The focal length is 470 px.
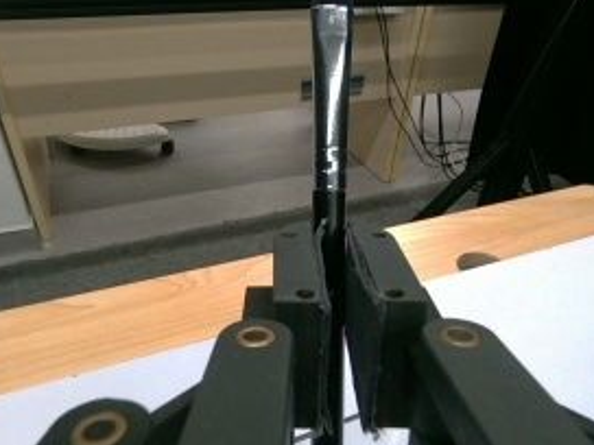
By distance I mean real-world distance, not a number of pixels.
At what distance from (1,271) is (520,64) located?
151.0cm

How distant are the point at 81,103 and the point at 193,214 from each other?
1.515 ft

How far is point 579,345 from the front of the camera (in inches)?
13.29

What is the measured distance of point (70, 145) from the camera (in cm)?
176.1

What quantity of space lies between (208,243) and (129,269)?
23.3 centimetres

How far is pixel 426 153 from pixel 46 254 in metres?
1.395

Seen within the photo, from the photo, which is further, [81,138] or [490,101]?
[81,138]

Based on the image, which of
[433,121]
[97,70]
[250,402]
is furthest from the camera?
[433,121]

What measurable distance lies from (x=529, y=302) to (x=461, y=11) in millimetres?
1333

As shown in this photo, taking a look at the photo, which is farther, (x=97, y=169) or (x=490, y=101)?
(x=97, y=169)

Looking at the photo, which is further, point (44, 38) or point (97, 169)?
point (97, 169)

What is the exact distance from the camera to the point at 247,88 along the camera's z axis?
134.0cm

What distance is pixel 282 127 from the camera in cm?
205.1

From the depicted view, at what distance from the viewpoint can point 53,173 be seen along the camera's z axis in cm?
162.8

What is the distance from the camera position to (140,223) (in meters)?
1.425

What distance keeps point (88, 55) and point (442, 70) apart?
1071 mm

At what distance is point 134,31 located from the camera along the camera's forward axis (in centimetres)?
113.0

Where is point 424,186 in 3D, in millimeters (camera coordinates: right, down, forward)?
(466, -131, 1755)

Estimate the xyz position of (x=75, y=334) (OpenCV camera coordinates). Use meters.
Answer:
(-0.161, 0.082, 0.334)

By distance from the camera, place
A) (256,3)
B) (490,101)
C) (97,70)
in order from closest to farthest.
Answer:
(256,3) → (97,70) → (490,101)

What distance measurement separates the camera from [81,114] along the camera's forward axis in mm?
1192

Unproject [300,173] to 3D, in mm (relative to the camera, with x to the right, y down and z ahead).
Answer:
(10, -179, 1738)

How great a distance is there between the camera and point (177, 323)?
35.0cm
